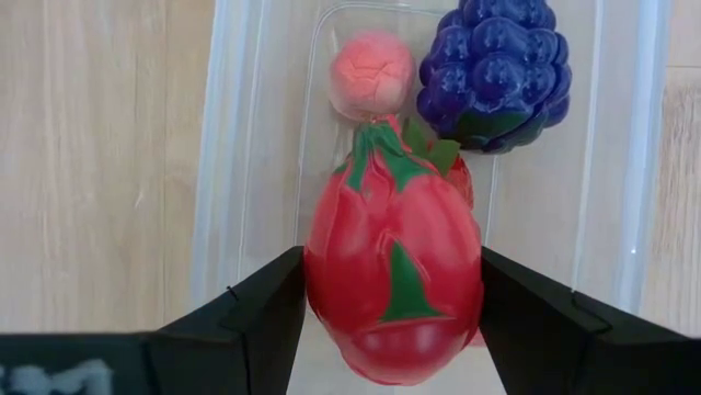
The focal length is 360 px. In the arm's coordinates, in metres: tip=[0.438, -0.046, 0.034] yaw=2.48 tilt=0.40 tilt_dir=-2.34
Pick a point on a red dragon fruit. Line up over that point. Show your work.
Red dragon fruit: at (392, 280)
Where the gripper would land: (386, 261)
Gap right in the image ~ -0.003 m
Gap up in the image ~ 0.000 m
Image right, in the arm's axes = (cos(yaw), sin(yaw)) = (cos(2.48), sin(2.48)) = (-0.789, 0.614)
Image up, in the arm's axes = (-sin(yaw), cos(yaw)) = (-0.614, -0.789)
Move = gap right * image right + gap up * image up = -0.003 * (-0.789, 0.614) + 0.000 * (-0.614, -0.789) = (0.002, -0.002) m
Target = tip + move = (0.438, -0.046) + (0.002, -0.002) = (0.440, -0.048) m
Length of the move = sqrt(0.002**2 + (-0.002)**2) = 0.003 m
Lined up to begin with (within 0.02 m)? 0.003 < 0.02, so yes
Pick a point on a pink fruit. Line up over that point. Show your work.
Pink fruit: at (370, 75)
Where the gripper would land: (386, 261)
Gap right in the image ~ -0.005 m
Gap up in the image ~ 0.061 m
Image right, in the arm's axes = (cos(yaw), sin(yaw)) = (cos(2.48), sin(2.48)) = (-0.789, 0.614)
Image up, in the arm's axes = (-sin(yaw), cos(yaw)) = (-0.614, -0.789)
Move = gap right * image right + gap up * image up = -0.005 * (-0.789, 0.614) + 0.061 * (-0.614, -0.789) = (-0.034, -0.051) m
Target = tip + move = (0.438, -0.046) + (-0.034, -0.051) = (0.404, -0.097) m
Length of the move = sqrt((-0.034)**2 + (-0.051)**2) = 0.061 m
Lined up to begin with (within 0.02 m)? 0.061 >= 0.02, so no
